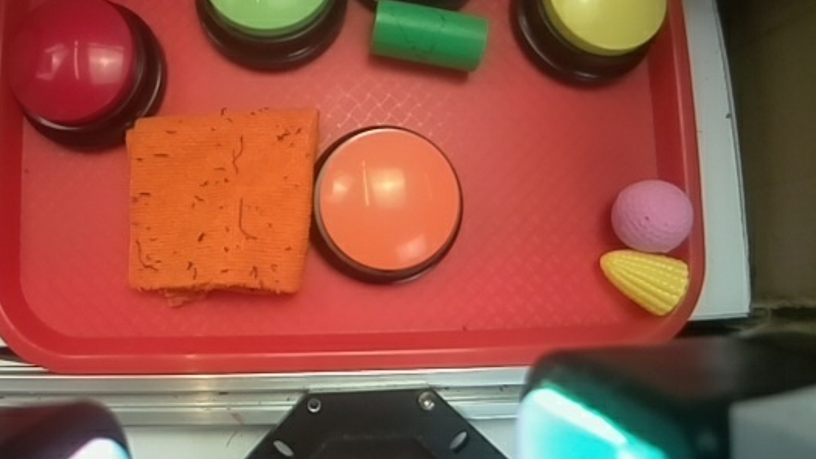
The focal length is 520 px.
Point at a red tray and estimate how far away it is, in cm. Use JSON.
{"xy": [515, 305], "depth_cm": 29.3}
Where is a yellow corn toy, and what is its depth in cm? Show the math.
Pixel: (645, 282)
Edges: (600, 268), (685, 292)
Span in the image = sqrt((685 - 600)^2 + (292 - 268)^2) = 88 px
Real span ≈ 4.5 cm
Distance = focal length * real span / span in the image = 520 * 4.5 / 88 = 26.6 cm
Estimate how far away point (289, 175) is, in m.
0.278
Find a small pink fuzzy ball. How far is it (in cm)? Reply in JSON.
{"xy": [653, 217], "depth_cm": 26.5}
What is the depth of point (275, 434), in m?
0.276
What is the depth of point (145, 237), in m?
0.291
